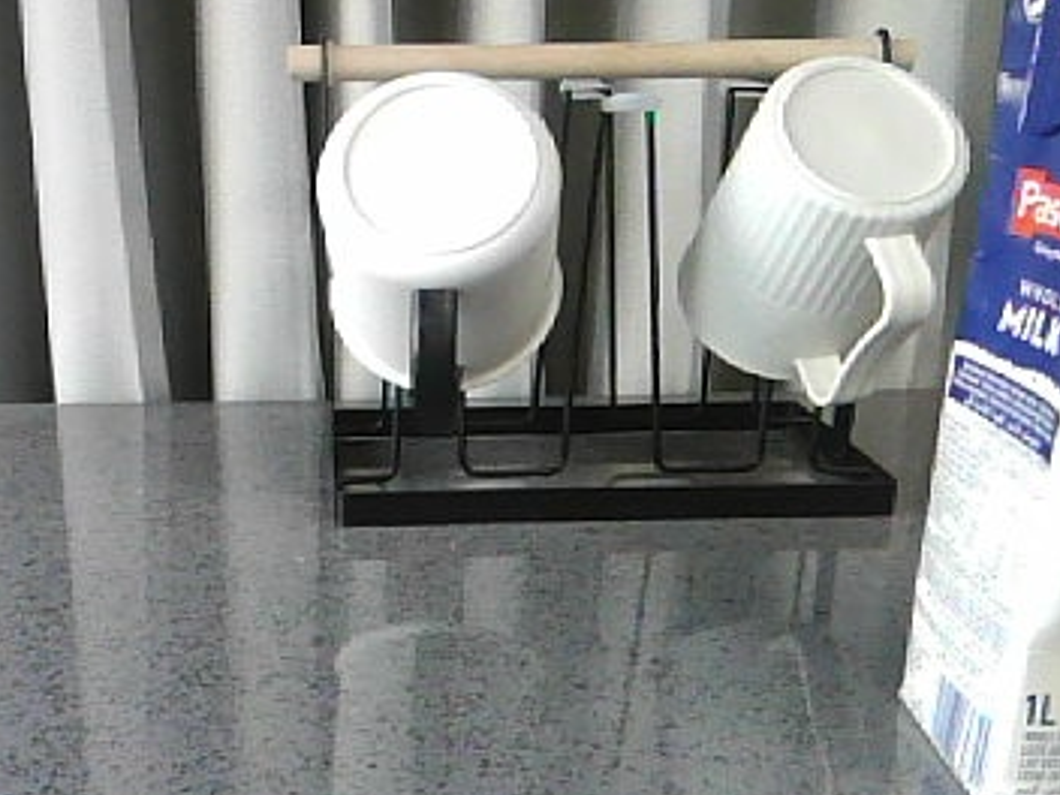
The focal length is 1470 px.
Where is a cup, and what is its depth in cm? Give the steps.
Position in the image: (805, 269)
Edge pixels: (763, 375), (907, 74)
Apparent size = √((907 − 763)² + (375 − 74)²) = 334 px
True size ≈ 11.8 cm
Depth = focal length × true size ÷ apparent size = 1470 × 11.8 ÷ 334 = 51.9 cm
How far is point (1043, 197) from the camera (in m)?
0.355
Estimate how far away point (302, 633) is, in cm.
48.4
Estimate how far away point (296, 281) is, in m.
0.735
